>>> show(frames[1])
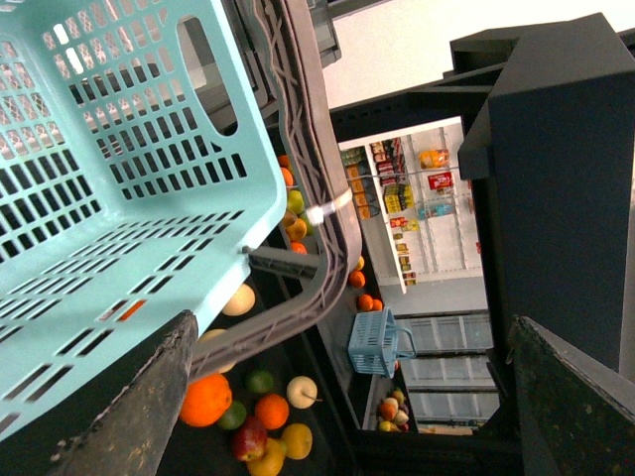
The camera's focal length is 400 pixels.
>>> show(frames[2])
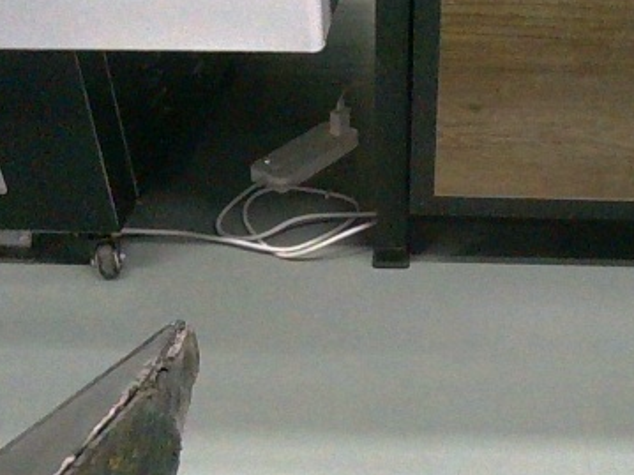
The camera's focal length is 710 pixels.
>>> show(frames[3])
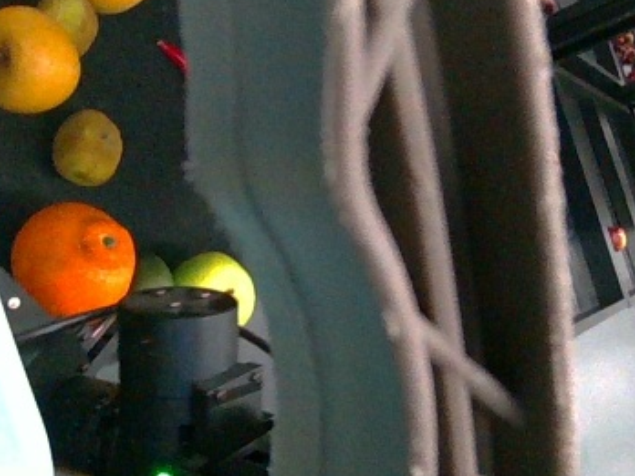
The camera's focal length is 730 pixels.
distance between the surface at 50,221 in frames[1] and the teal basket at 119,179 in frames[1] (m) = 0.084
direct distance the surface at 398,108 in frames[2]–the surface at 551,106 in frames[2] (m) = 0.191
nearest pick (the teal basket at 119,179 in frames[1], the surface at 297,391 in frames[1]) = teal basket at 119,179 in frames[1]
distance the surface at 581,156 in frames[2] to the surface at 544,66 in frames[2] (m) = 0.138
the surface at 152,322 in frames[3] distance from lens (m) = 0.315
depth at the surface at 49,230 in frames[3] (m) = 0.519
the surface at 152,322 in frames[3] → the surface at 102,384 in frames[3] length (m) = 0.060
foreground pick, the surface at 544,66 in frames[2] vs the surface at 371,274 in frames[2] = surface at 544,66 in frames[2]
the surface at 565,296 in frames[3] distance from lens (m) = 0.068
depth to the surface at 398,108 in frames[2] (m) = 0.860
